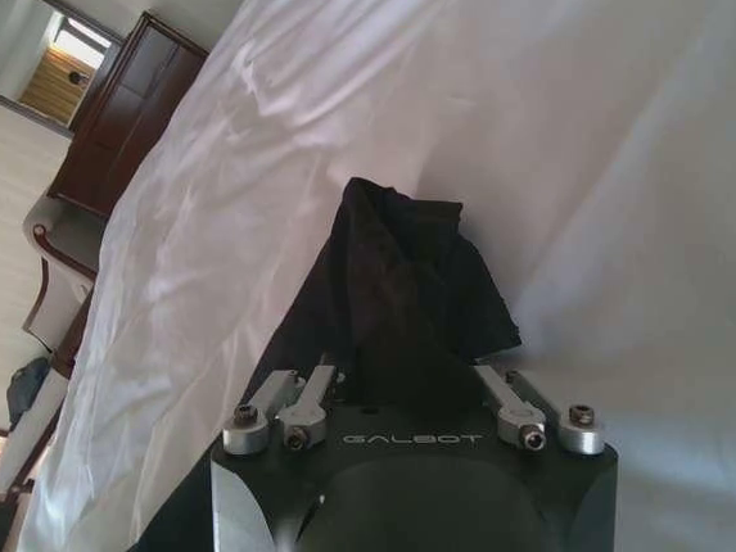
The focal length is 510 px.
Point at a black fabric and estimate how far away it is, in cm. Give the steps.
Pixel: (26, 381)
Edges: (9, 416), (38, 358)
Span in pixels = √((38 − 9)² + (416 − 358)²) = 65 px
Real span ≈ 42.6 cm
Distance from the camera = focal length × real span ÷ span in pixels = 510 × 42.6 ÷ 65 = 334.2 cm
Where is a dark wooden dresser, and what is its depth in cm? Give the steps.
Pixel: (126, 114)
Edges: (71, 204), (174, 30)
Span in pixels = √((174 − 71)² + (204 − 30)²) = 202 px
Real span ≈ 115.4 cm
Distance from the camera = focal length × real span ÷ span in pixels = 510 × 115.4 ÷ 202 = 291.4 cm
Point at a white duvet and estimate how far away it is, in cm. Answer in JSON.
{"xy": [583, 89], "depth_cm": 20.5}
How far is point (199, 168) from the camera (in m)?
0.764
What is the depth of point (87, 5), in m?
2.896
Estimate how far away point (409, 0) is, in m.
0.405
